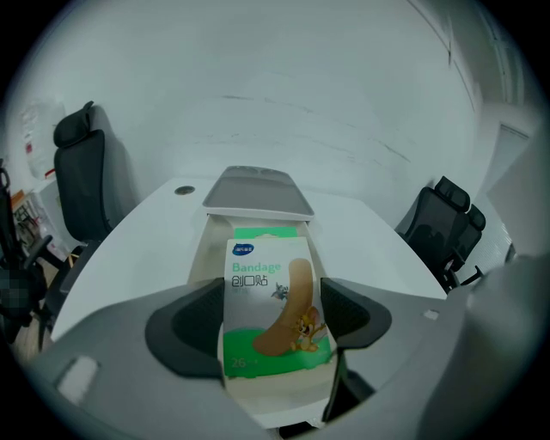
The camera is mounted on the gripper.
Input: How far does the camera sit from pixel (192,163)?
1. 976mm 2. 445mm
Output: 2.
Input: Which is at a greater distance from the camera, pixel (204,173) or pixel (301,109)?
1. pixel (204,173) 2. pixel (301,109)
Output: 1.
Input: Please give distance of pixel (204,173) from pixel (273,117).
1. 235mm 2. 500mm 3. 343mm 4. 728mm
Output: 3.
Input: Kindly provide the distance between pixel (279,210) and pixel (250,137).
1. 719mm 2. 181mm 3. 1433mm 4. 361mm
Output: 4.
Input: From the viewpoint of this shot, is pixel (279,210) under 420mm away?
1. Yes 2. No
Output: 1.
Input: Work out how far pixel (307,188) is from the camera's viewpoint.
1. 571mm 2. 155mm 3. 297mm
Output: 1.
